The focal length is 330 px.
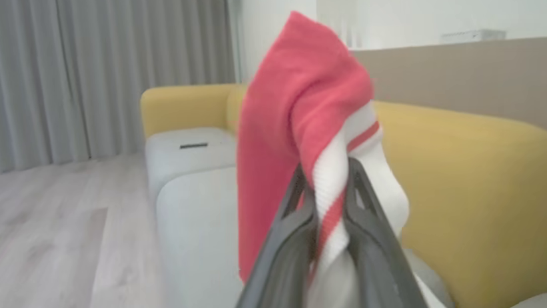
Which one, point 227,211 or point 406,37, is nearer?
point 227,211

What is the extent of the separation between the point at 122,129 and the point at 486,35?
3330mm

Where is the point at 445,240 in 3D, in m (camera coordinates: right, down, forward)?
(0.421, 0.215, 0.752)

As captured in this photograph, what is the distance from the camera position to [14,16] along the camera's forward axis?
116.62 inches

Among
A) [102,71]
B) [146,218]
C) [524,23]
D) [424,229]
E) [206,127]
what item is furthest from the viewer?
[102,71]

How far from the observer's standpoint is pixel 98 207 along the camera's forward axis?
7.284 ft

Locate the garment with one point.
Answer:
(294, 106)

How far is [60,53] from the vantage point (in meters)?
3.146

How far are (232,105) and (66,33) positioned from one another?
1.803 meters

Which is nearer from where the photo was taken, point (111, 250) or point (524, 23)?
point (524, 23)

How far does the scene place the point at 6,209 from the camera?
228.5cm

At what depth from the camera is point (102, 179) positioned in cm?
275.9

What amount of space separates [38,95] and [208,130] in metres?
1.739

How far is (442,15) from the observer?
1.306 m

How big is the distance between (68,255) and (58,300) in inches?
14.20

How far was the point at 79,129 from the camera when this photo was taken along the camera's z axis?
332.8 centimetres

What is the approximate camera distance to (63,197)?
2.412 m

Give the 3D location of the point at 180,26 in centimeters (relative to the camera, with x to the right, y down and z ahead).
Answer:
(-93.4, -130.7, 344.6)
